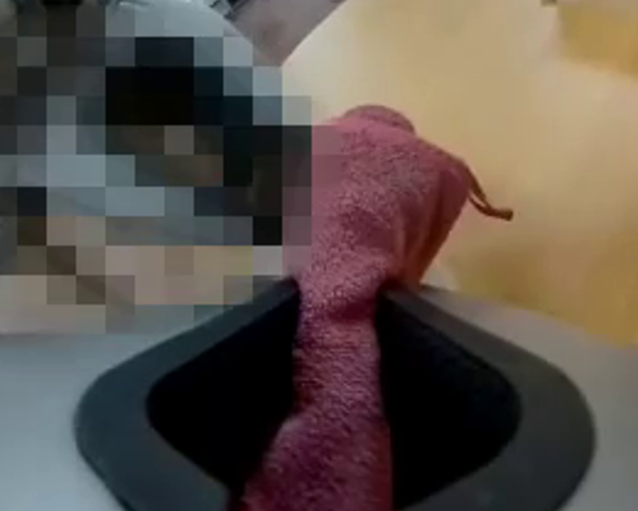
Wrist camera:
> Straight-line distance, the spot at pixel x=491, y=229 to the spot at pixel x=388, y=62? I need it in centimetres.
25.4 cm
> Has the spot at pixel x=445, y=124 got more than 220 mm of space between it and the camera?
yes
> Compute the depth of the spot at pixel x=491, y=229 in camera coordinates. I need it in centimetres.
23.6 cm
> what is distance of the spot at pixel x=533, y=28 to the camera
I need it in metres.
0.280 m
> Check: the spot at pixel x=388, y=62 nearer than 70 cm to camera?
yes
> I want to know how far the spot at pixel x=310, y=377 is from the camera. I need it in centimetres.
10.6 cm
